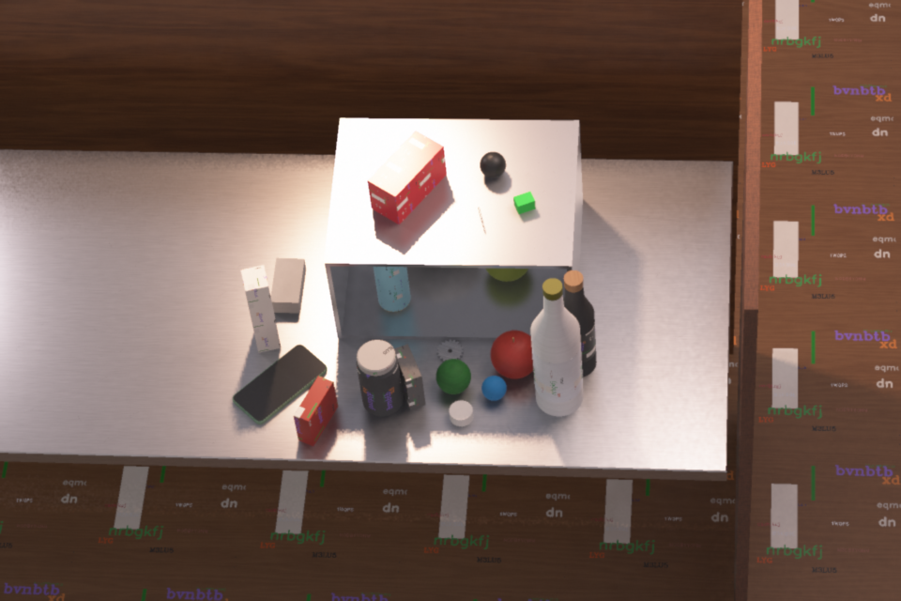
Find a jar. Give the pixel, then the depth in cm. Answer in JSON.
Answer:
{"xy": [379, 377], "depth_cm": 438.3}

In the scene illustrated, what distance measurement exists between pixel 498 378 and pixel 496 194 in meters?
0.293

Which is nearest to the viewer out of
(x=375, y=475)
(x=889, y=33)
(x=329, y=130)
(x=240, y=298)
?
(x=240, y=298)

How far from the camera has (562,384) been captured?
438.0 cm

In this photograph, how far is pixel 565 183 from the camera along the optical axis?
14.636 feet

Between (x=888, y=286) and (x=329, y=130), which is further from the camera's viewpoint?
(x=888, y=286)

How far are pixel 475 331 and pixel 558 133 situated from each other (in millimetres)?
347

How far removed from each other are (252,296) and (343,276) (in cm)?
20.1

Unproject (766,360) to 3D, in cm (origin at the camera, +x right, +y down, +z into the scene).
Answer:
(61.3, 11.6, 544.2)

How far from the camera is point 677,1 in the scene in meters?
4.632

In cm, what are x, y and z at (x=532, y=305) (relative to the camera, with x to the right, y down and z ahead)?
(13.4, 0.8, 457.2)

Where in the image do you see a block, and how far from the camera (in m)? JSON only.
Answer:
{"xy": [524, 203], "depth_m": 4.417}

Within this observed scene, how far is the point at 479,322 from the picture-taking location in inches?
179.49

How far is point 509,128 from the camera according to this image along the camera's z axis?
4535mm

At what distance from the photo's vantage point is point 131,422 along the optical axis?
4.502 metres

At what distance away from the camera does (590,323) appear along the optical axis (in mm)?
4390

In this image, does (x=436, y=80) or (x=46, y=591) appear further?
(x=46, y=591)

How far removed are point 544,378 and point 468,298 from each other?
27.4cm

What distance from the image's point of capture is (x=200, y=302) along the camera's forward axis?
15.191 feet
